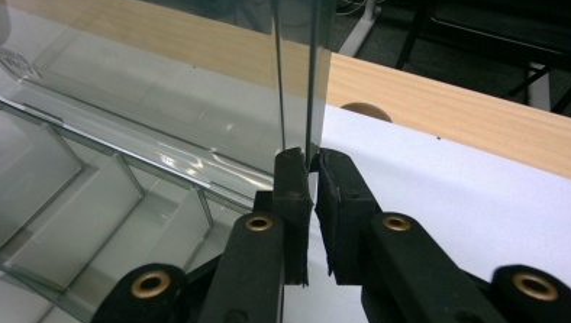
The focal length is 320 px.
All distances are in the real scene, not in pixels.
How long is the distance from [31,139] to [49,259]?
6.7cm

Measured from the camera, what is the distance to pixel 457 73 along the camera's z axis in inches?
53.94

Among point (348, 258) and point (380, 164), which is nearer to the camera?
point (348, 258)

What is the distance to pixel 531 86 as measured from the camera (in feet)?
4.257

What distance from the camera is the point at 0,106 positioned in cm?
18.0

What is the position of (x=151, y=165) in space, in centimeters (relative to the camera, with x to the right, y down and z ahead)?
(-6.7, 0.2, 15.7)

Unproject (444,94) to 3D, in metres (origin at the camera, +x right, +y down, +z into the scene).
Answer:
(0.147, -0.062, 0.290)

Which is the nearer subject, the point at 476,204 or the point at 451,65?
the point at 476,204

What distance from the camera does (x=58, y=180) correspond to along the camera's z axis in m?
0.188

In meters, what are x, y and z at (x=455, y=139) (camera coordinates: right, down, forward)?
(0.140, -0.018, 0.259)

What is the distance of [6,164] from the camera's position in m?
0.157

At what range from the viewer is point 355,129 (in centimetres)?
22.6

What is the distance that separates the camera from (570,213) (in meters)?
0.189

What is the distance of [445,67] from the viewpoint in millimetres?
1389

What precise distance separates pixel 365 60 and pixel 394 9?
48.7 cm

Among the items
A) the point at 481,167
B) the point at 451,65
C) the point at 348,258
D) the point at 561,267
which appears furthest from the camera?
the point at 451,65

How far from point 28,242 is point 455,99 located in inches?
12.56

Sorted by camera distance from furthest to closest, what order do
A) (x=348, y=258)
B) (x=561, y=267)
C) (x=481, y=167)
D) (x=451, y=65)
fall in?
(x=451, y=65) > (x=481, y=167) > (x=561, y=267) > (x=348, y=258)

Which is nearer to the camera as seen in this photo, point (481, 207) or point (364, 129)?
point (481, 207)

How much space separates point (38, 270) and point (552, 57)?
101.6 centimetres

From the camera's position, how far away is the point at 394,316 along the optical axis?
0.210 feet

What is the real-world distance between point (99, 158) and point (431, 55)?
1.549 m

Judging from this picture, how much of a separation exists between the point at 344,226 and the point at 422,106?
0.797 feet
